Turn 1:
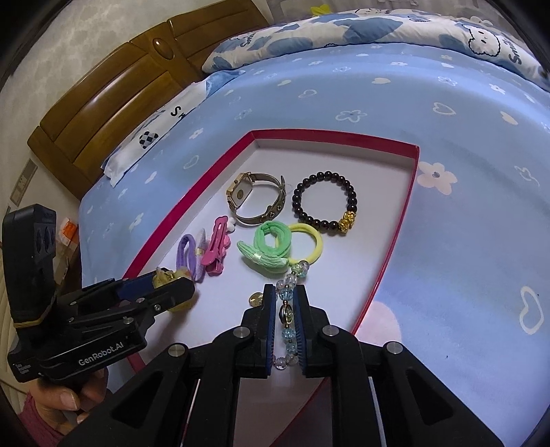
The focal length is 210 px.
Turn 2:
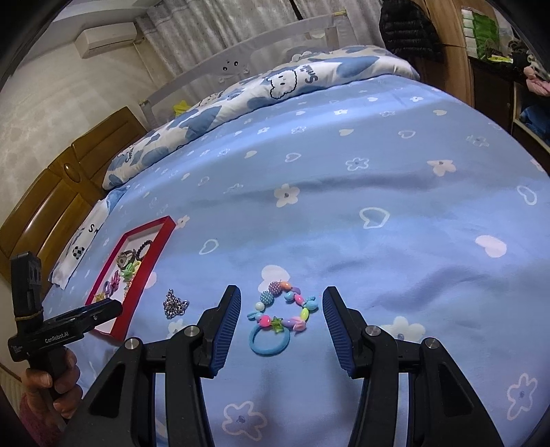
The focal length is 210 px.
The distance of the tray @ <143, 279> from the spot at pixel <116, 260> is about 218 millimetres.
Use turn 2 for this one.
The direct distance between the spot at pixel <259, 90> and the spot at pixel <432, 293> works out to 1067 millimetres.
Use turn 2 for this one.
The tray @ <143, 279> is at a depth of 328 millimetres.
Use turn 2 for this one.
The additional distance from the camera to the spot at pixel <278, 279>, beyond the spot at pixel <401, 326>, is 90 millimetres.
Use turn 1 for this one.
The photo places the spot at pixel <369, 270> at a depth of 133 millimetres.
